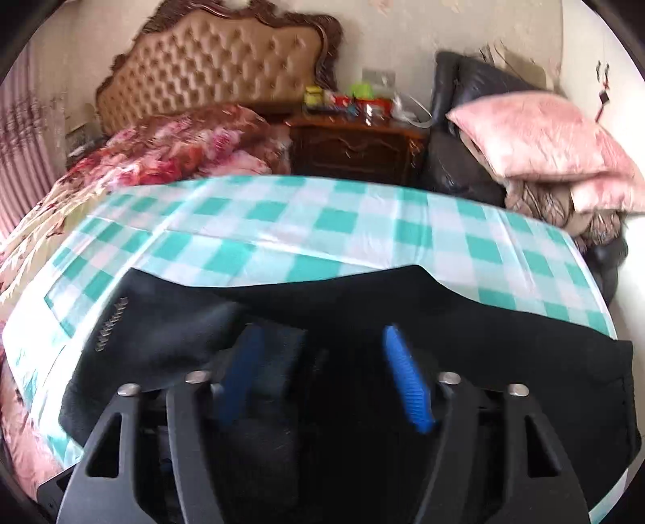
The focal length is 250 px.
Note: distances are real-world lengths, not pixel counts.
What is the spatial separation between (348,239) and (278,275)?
0.102 m

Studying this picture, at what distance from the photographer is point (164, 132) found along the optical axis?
93.1 centimetres

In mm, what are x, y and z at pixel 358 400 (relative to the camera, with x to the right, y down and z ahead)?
(25, 97, 164)

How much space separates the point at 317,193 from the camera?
403 mm

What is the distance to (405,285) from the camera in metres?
0.219

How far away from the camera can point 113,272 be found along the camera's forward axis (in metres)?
0.291

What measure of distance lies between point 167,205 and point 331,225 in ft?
1.187

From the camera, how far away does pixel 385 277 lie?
0.226 m

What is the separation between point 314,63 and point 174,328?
1.286m

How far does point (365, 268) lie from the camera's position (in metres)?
0.279

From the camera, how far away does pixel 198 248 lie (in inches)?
12.36

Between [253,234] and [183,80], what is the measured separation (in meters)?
1.516

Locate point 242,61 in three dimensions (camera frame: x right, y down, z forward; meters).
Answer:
(-0.442, -1.096, 0.936)

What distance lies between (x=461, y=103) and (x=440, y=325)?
1.002 metres

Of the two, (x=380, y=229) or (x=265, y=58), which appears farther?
(x=265, y=58)

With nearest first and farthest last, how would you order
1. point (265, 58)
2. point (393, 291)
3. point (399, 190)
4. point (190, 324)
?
point (190, 324) < point (393, 291) < point (399, 190) < point (265, 58)

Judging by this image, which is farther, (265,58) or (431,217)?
(265,58)

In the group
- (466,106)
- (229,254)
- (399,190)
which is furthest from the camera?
(466,106)

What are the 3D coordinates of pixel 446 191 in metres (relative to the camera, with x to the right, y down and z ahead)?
(0.298, -0.186, 0.543)

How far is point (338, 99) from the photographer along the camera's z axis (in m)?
0.938

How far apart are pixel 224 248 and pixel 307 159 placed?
77.6 centimetres

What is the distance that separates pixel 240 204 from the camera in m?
0.389

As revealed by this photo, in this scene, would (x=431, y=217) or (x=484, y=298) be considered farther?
(x=431, y=217)
